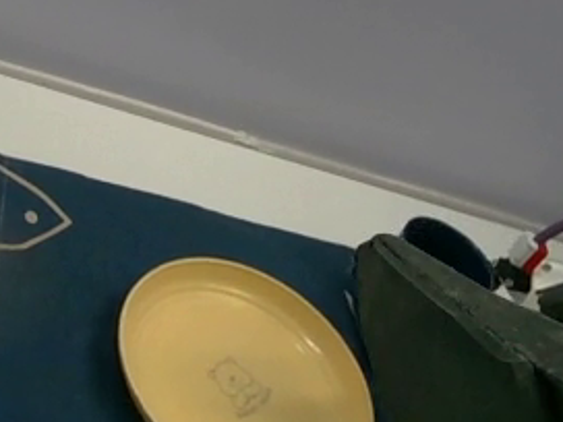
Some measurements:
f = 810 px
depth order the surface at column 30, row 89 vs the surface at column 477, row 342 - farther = surface at column 30, row 89
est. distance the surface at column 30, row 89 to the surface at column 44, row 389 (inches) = 12.8
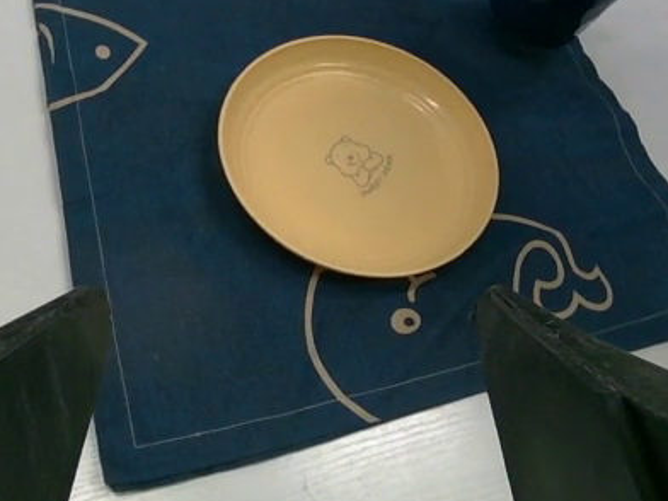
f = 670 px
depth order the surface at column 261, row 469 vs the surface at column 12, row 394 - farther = surface at column 261, row 469
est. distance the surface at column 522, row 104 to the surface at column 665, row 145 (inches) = 5.2
